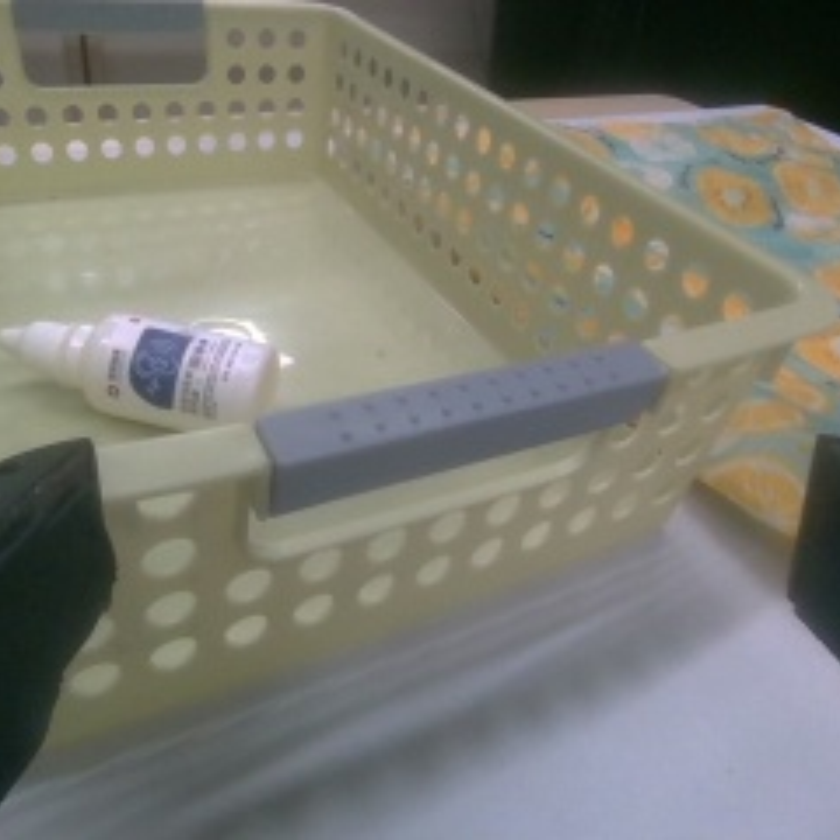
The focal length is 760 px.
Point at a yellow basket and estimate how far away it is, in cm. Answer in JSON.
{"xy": [316, 201], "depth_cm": 37.3}
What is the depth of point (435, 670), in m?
0.186
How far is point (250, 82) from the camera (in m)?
0.359
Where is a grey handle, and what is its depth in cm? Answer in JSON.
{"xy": [355, 446], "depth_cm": 11.7}
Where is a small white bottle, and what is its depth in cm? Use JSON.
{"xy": [166, 376], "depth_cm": 21.7}
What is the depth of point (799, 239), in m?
0.408
